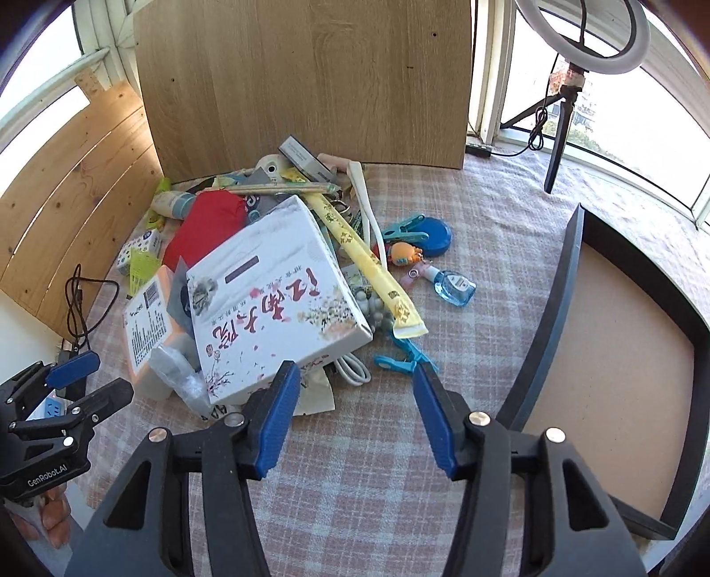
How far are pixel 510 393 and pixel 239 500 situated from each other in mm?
193

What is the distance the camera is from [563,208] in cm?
27.7

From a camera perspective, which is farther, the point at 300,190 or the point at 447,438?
the point at 300,190

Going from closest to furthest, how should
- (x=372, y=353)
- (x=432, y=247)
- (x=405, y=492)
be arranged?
(x=405, y=492) → (x=372, y=353) → (x=432, y=247)

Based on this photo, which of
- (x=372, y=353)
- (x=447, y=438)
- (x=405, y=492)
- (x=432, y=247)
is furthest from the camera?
(x=432, y=247)

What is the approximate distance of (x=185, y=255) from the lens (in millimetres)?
233

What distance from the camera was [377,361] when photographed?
191mm

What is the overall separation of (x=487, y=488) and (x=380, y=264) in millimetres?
163

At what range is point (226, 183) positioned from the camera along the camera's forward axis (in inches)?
12.32

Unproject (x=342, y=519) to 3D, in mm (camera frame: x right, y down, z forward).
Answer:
(-8, 154, 142)

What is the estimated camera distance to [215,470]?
0.050m

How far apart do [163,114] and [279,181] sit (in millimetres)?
298

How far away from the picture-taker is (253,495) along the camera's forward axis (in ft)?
0.500

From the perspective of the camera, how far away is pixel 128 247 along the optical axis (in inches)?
10.83

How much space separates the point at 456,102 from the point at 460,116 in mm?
20

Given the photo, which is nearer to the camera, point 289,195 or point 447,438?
point 447,438

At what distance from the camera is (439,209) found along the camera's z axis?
0.283 m

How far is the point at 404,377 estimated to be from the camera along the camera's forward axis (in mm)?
194

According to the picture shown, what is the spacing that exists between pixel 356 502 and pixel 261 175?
32.2 centimetres

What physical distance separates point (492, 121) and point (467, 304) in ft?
1.097

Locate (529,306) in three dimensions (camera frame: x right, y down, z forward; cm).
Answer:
(16.1, 0.9, 21.3)

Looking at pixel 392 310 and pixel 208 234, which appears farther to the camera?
pixel 208 234

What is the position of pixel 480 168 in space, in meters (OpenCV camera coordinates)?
(0.177, -0.180, 0.324)
